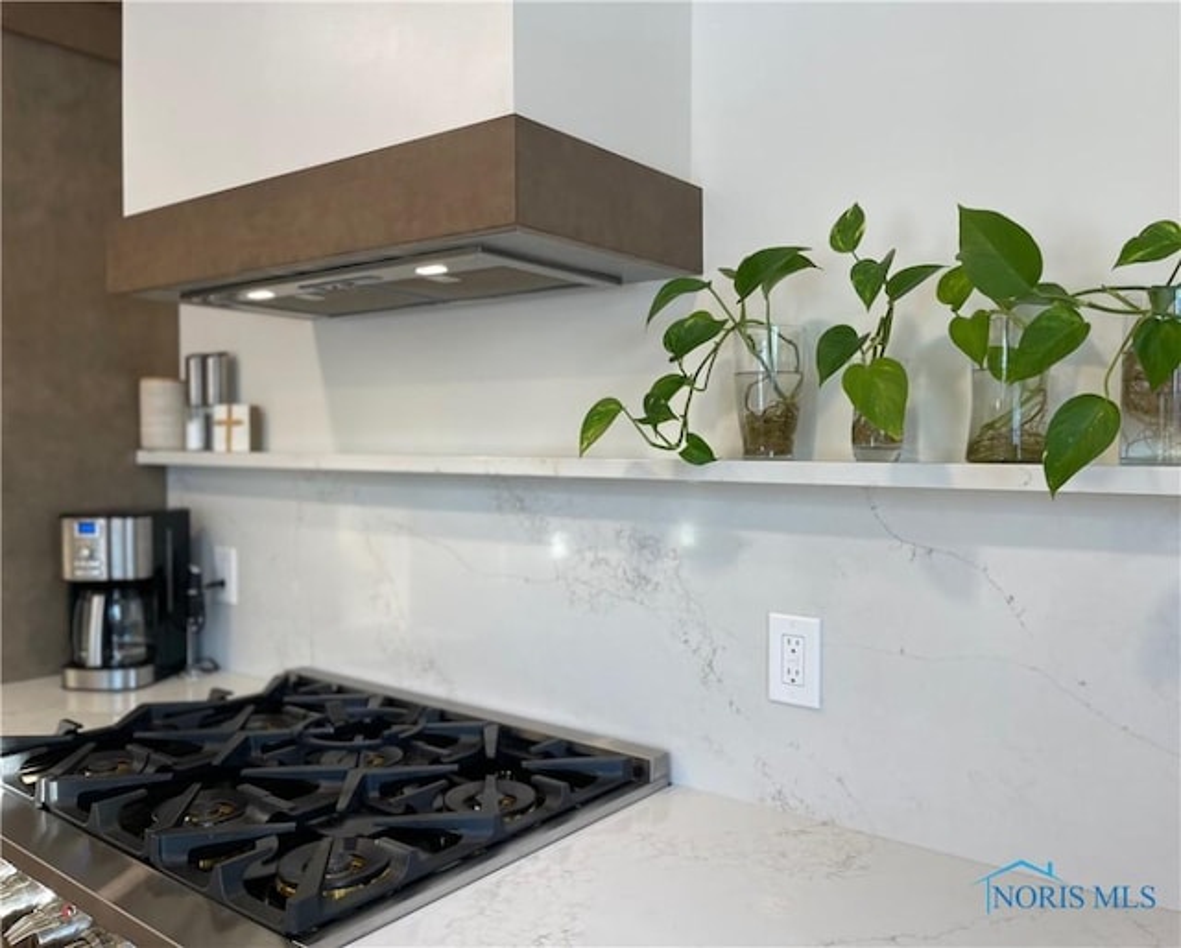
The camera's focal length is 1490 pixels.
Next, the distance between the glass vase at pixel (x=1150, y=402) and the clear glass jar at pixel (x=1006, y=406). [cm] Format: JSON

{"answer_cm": 16}

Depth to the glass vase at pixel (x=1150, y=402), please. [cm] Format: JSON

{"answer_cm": 171}

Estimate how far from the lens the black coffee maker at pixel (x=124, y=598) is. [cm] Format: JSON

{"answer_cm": 273}

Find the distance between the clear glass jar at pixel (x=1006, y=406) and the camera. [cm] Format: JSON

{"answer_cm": 178}

